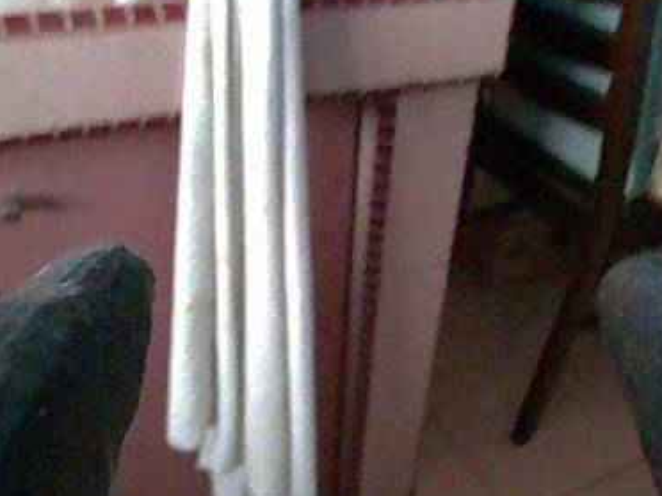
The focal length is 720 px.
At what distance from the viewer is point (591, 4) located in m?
0.781

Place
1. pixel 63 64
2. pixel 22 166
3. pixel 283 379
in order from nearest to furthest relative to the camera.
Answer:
pixel 63 64, pixel 22 166, pixel 283 379

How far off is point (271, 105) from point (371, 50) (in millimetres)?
125

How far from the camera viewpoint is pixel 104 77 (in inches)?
19.15

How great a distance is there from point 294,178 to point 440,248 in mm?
308

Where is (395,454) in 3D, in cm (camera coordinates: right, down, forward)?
(8.7, 28.0, 96.7)

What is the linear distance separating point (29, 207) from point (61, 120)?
0.107 meters

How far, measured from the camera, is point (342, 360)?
0.861 m

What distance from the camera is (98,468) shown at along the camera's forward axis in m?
0.077

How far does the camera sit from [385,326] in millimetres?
819

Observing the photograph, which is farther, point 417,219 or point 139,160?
point 417,219

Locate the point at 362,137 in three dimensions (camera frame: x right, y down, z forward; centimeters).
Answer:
(2.9, -10.5, 67.7)

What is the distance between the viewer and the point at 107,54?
0.479 meters

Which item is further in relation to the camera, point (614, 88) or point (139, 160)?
point (614, 88)

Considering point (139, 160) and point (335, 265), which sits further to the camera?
point (335, 265)

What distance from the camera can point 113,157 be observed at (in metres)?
0.568

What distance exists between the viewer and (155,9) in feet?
1.591

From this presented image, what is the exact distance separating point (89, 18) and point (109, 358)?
44.2cm

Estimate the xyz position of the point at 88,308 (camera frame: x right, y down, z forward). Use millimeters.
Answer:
(-27, 7, 79)

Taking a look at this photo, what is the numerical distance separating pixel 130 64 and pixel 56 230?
0.169 metres

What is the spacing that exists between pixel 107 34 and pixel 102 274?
0.429 m

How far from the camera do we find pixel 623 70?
2.511 ft

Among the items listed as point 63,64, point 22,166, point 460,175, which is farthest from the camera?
point 460,175
